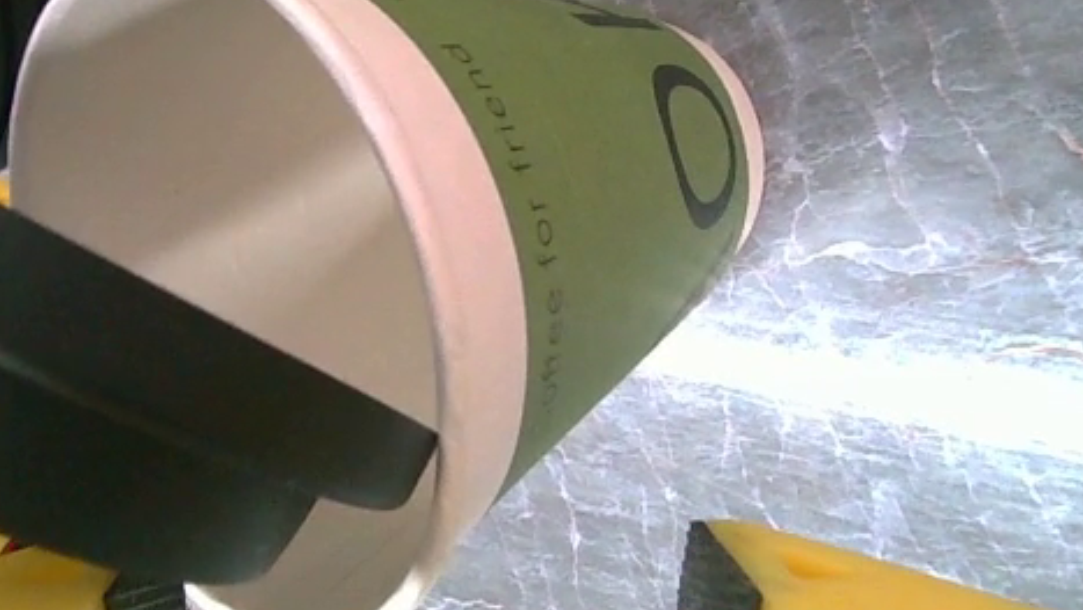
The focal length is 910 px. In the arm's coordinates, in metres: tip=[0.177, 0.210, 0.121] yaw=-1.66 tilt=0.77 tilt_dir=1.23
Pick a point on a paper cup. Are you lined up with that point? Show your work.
Paper cup: pixel (460, 198)
Going straight down, the gripper lands at: (821, 291)
Error right in the image: about -0.001 m
Error up in the image: about 0.037 m
Image right, in the arm's axes = (cos(yaw), sin(yaw)) = (cos(-1.66), sin(-1.66)) = (-0.089, -0.996)
Image up, in the arm's axes = (-sin(yaw), cos(yaw)) = (0.996, -0.089)
Move = error right * image right + error up * image up = -0.001 * (-0.089, -0.996) + 0.037 * (0.996, -0.089) = (0.037, -0.002) m
New position = tip + move = (0.177, 0.210) + (0.037, -0.002) = (0.214, 0.208) m
Length of the move = sqrt(0.037^2 + (-0.002)^2) = 0.037 m
Lined up (within 0.02 m)? 0.037 >= 0.02, so no
